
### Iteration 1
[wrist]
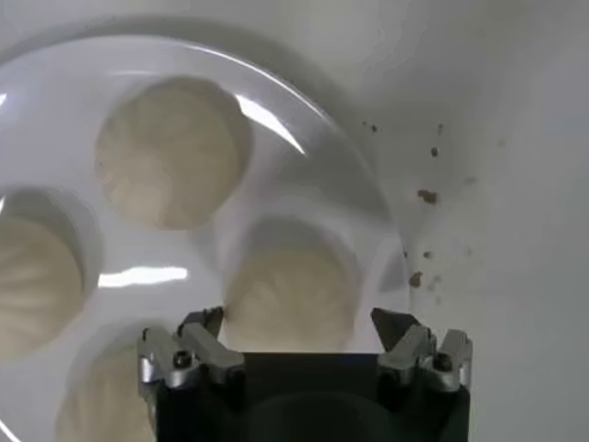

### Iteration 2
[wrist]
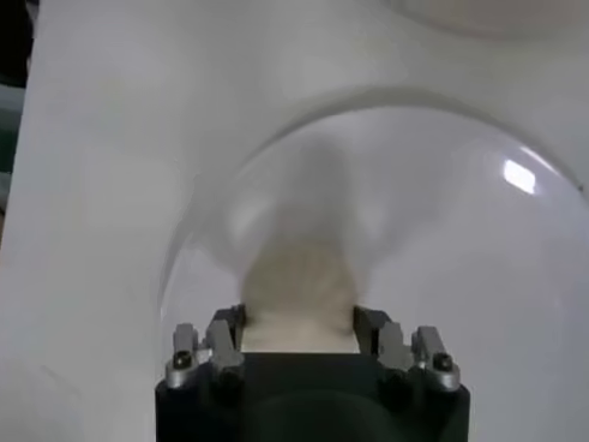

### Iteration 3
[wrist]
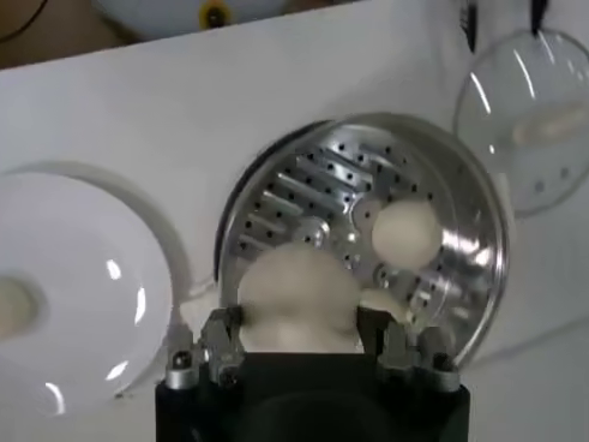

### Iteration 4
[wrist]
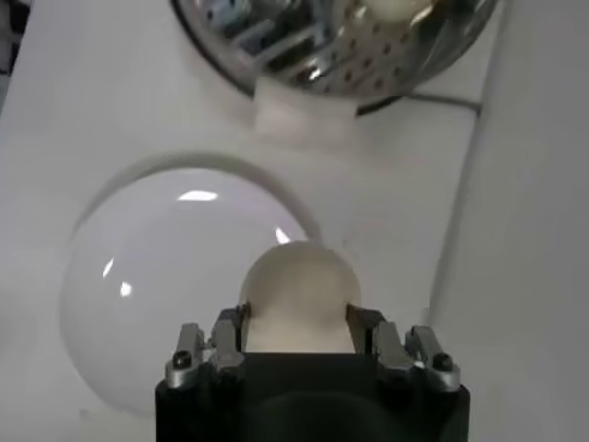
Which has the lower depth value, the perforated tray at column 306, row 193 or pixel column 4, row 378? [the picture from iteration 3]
The perforated tray at column 306, row 193
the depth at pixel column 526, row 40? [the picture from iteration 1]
26.7 cm
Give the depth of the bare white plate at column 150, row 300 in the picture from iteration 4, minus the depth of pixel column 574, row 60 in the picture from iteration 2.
17.9 cm
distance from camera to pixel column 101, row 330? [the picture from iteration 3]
52.1 cm
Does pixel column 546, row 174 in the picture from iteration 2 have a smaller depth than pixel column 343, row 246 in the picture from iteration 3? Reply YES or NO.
YES
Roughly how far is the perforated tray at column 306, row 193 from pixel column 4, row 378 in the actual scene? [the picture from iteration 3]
46.0 cm
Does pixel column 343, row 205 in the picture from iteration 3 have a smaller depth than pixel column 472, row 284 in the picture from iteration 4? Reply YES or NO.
YES
